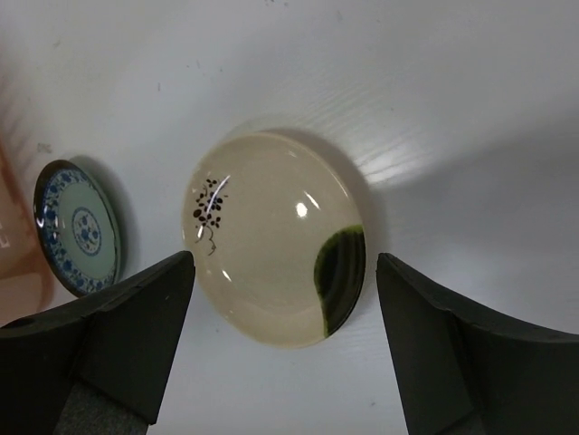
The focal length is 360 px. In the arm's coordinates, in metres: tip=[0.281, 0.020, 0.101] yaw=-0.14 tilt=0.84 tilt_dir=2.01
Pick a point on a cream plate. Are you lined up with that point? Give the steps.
Cream plate: at (274, 233)
Going straight down, the gripper lands at: (353, 227)
Gap right in the image ≈ -0.062 m
Gap up in the image ≈ -0.014 m
Image right, in the arm's axes = (cos(yaw), sin(yaw)) = (cos(-0.14), sin(-0.14)) = (0.990, -0.140)
Image up, in the arm's axes = (-sin(yaw), cos(yaw)) = (0.140, 0.990)
Move = gap right * image right + gap up * image up = -0.062 * (0.990, -0.140) + (-0.014) * (0.140, 0.990) = (-0.063, -0.005) m
Goal = tip + move = (0.281, 0.020) + (-0.063, -0.005) = (0.218, 0.015) m
Length of the move = sqrt((-0.063)^2 + (-0.005)^2) = 0.063 m
Lined up (within 0.02 m)? 0.063 >= 0.02, so no
